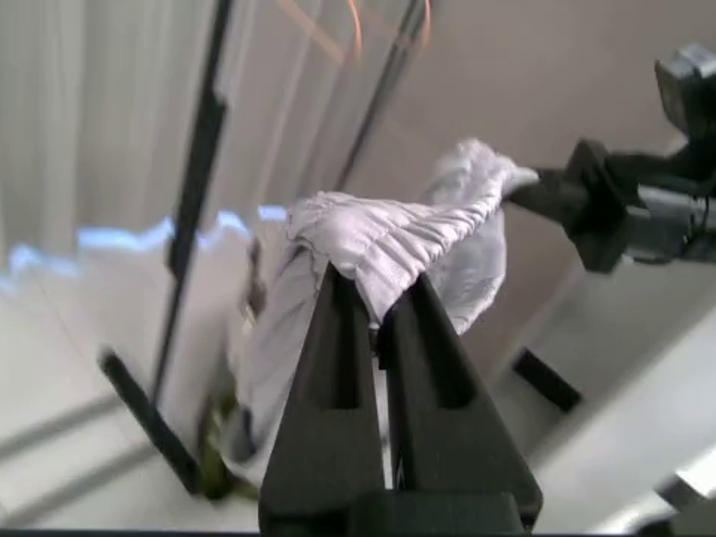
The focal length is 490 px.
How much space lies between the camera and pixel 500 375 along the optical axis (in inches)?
58.99

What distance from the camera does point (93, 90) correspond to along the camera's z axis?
1079 millimetres

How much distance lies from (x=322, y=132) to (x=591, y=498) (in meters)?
1.364

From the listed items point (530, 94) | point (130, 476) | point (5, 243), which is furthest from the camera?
point (530, 94)

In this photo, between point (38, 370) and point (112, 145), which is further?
point (112, 145)

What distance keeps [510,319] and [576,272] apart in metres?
0.232

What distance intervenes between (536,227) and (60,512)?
4.235ft

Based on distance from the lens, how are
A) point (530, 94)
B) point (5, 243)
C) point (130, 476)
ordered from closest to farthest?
point (130, 476)
point (5, 243)
point (530, 94)

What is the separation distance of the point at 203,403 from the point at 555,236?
101.6 cm

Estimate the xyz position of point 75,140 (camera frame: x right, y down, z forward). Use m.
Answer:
(-0.662, -0.300, 1.087)

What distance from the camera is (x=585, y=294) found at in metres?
1.472

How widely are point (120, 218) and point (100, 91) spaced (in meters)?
0.400

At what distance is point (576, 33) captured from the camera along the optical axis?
48.62 inches

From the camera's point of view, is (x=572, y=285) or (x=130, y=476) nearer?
(x=130, y=476)

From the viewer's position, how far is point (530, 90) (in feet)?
4.348

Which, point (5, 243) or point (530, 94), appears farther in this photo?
point (530, 94)

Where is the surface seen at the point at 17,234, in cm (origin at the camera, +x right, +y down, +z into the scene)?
(-85.3, -8.4, 114.8)

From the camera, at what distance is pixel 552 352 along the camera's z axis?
1.586 m

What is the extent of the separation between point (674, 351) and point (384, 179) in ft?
3.517

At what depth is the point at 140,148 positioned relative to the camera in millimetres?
1265

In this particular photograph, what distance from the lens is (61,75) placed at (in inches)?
39.35

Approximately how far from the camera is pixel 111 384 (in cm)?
106.1

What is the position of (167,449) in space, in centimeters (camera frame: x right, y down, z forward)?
(-39.2, 37.5, 96.9)
